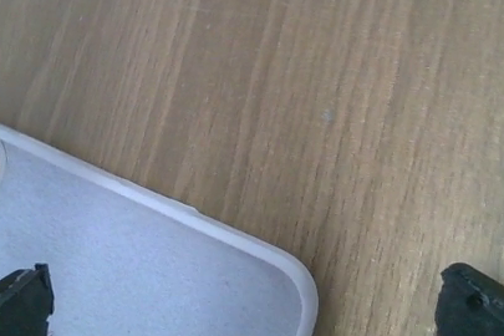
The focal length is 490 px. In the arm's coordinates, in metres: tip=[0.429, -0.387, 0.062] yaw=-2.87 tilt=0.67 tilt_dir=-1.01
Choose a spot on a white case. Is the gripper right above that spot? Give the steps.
White case: pixel (183, 315)
Going straight down, the gripper lands at: (275, 273)
Error right in the image: about -0.027 m
Error up in the image: about -0.012 m
Image right, in the arm's axes = (cos(yaw), sin(yaw)) = (cos(-2.87), sin(-2.87)) = (-0.963, -0.268)
Image up, in the arm's axes = (-sin(yaw), cos(yaw)) = (0.268, -0.963)
Move = error right * image right + error up * image up = -0.027 * (-0.963, -0.268) + (-0.012) * (0.268, -0.963) = (0.023, 0.019) m
Target = tip + move = (0.429, -0.387) + (0.023, 0.019) = (0.452, -0.368) m
Distance to move = sqrt(0.023^2 + 0.019^2) = 0.030 m
Lined up (within 0.02 m)? 0.030 >= 0.02, so no
